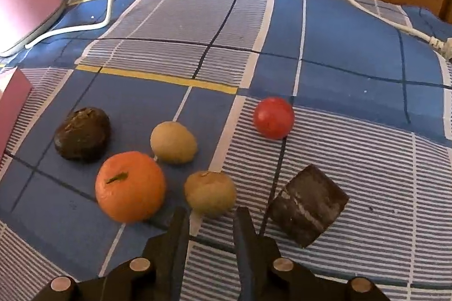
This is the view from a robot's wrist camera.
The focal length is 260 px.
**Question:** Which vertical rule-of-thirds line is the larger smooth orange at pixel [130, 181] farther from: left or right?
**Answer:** right

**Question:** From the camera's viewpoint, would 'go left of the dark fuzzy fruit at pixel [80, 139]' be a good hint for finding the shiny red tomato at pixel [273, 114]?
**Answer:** no

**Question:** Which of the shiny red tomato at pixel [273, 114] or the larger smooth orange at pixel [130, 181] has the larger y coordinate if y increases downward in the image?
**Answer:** the larger smooth orange

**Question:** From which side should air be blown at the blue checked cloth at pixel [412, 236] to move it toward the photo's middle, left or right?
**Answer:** right

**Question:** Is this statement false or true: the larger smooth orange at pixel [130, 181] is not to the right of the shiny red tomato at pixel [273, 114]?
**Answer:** true

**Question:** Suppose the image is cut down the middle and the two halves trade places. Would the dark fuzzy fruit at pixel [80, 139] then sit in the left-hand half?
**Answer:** no

